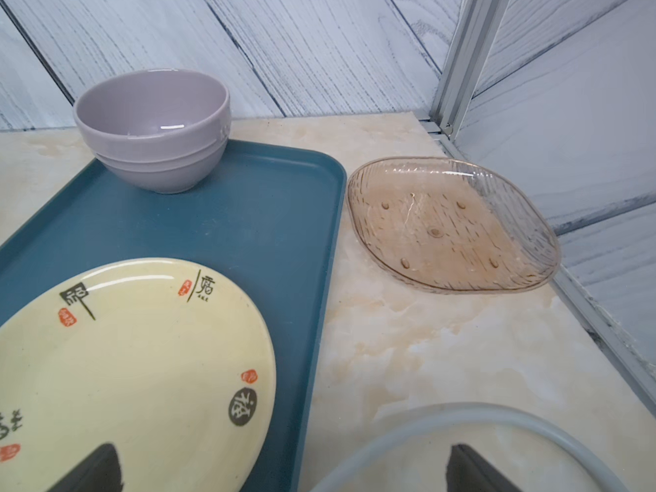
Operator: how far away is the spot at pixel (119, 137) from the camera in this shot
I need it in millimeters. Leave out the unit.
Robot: 201
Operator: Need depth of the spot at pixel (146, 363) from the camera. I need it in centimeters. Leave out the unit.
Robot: 17.0
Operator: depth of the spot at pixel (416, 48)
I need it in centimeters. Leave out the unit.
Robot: 40.9
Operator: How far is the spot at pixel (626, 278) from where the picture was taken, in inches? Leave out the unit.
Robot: 11.6
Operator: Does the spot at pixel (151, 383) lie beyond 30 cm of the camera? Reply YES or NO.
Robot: NO.
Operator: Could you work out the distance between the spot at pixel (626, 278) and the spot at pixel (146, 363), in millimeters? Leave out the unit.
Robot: 356
